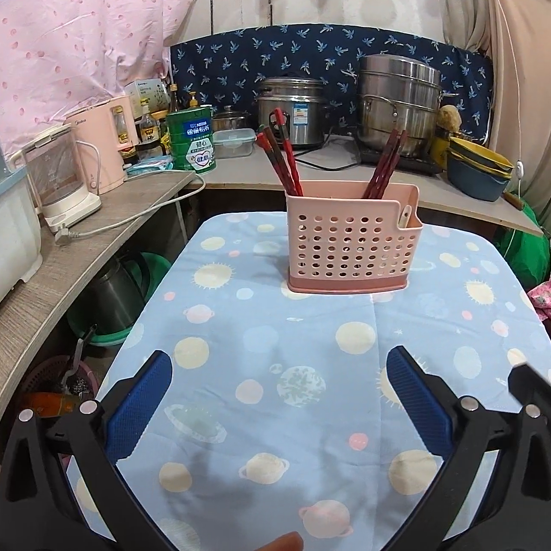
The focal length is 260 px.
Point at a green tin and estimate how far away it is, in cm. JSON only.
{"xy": [191, 138], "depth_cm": 60.4}
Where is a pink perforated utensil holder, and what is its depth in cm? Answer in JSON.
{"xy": [352, 247], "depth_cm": 32.6}
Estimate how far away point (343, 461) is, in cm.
19.8
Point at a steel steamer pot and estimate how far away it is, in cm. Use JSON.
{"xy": [399, 102], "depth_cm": 57.2}
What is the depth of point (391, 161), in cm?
30.6
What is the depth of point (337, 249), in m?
0.330
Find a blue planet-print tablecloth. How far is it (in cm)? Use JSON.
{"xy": [277, 380], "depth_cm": 27.4}
